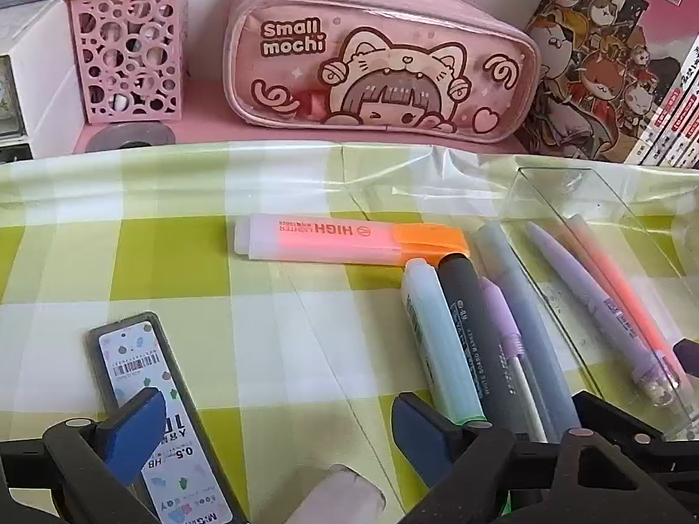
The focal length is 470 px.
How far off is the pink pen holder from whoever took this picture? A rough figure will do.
approximately 246 millimetres
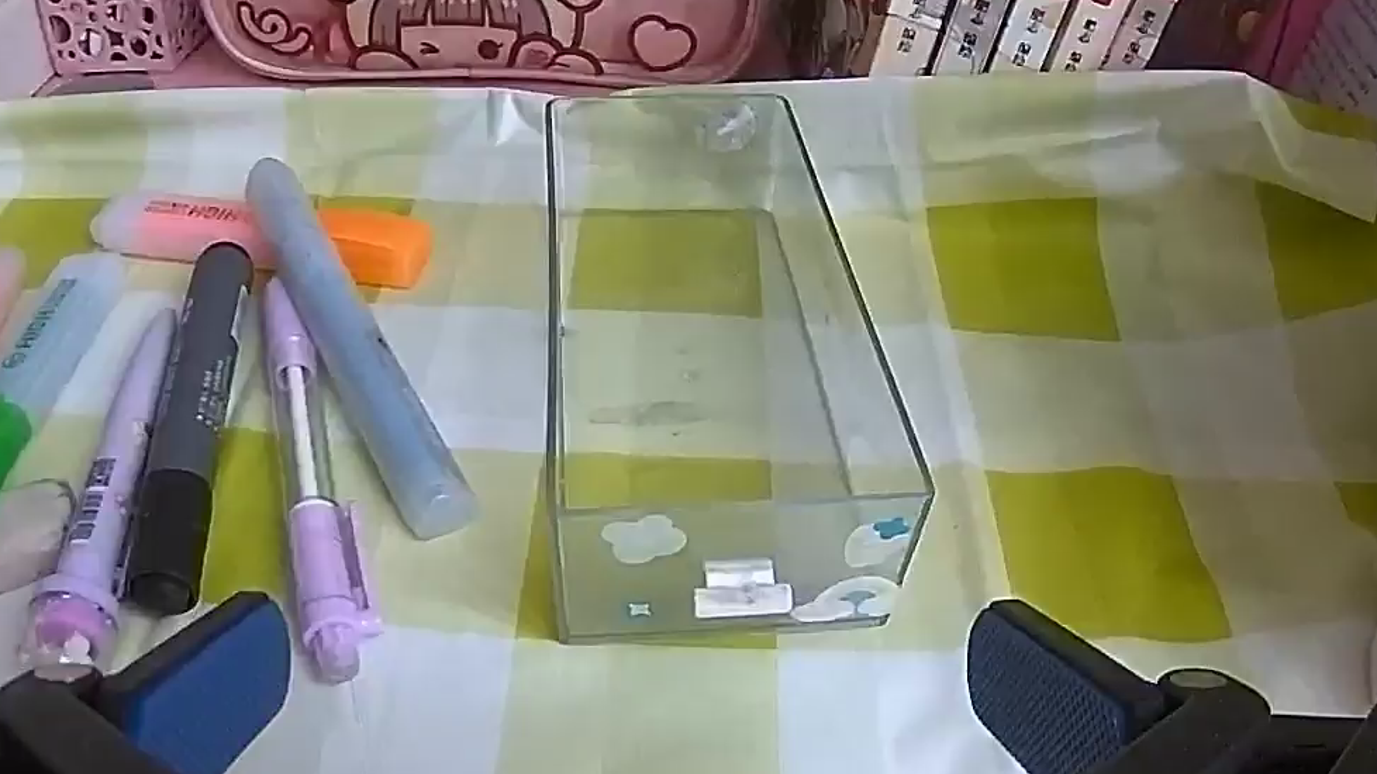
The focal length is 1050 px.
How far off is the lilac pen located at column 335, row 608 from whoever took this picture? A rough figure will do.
approximately 210 millimetres
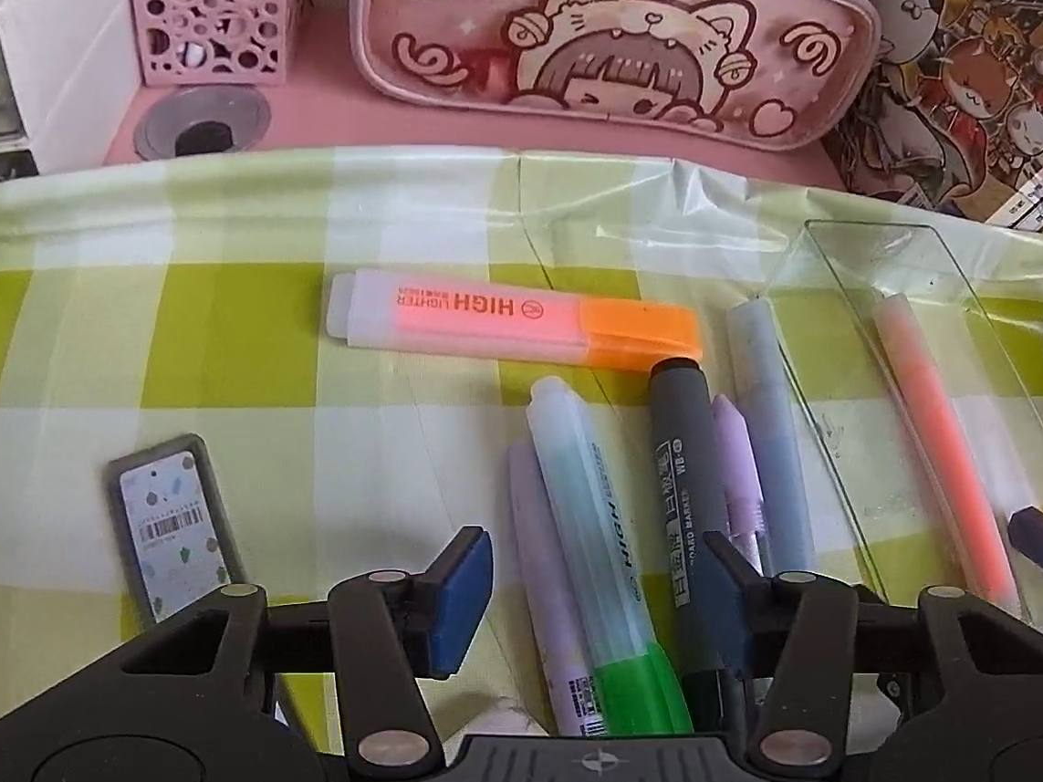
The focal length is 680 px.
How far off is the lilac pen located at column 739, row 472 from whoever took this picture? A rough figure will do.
approximately 203 millimetres
